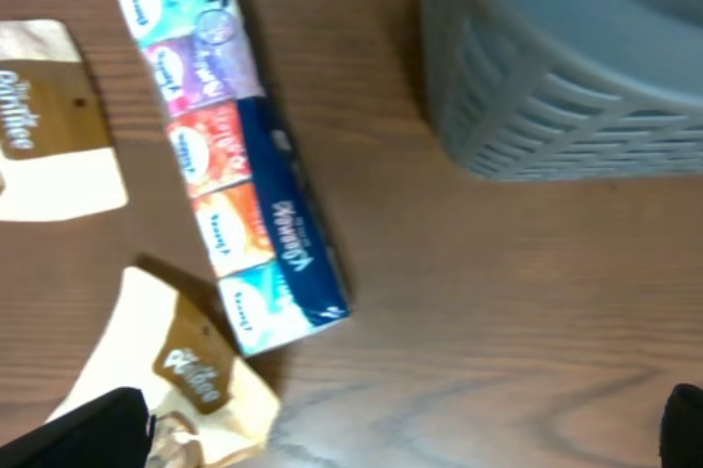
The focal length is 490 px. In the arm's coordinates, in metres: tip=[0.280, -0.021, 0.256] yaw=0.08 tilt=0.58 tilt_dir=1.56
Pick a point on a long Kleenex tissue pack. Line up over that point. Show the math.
Long Kleenex tissue pack: at (263, 238)
Where the gripper would land: (354, 332)
Offset right in the picture ~ -0.058 m
Offset up in the picture ~ 0.062 m
Picture right, in the arm's axes = (cos(yaw), sin(yaw)) = (cos(0.08), sin(0.08)) = (0.997, 0.080)
Picture up, in the arm's axes = (-sin(yaw), cos(yaw)) = (-0.080, 0.997)
Move = offset right * picture right + offset up * picture up = -0.058 * (0.997, 0.080) + 0.062 * (-0.080, 0.997) = (-0.063, 0.057) m
Target = tip + move = (0.280, -0.021) + (-0.063, 0.057) = (0.217, 0.036) m
Distance to move = sqrt((-0.063)**2 + 0.057**2) = 0.085 m
Lined up already (within 0.02 m)? 0.085 >= 0.02, so no
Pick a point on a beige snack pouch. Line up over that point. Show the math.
Beige snack pouch: at (6, 149)
Where the gripper would land: (354, 332)
Offset right in the picture ~ -0.239 m
Offset up in the picture ~ 0.123 m
Picture right, in the arm's axes = (cos(yaw), sin(yaw)) = (cos(0.08), sin(0.08)) = (0.997, 0.080)
Picture up, in the arm's axes = (-sin(yaw), cos(yaw)) = (-0.080, 0.997)
Move = offset right * picture right + offset up * picture up = -0.239 * (0.997, 0.080) + 0.123 * (-0.080, 0.997) = (-0.248, 0.104) m
Target = tip + move = (0.280, -0.021) + (-0.248, 0.104) = (0.032, 0.083) m
Distance to move = sqrt((-0.248)**2 + 0.104**2) = 0.269 m
Lined up already (within 0.02 m)? 0.269 >= 0.02, so no
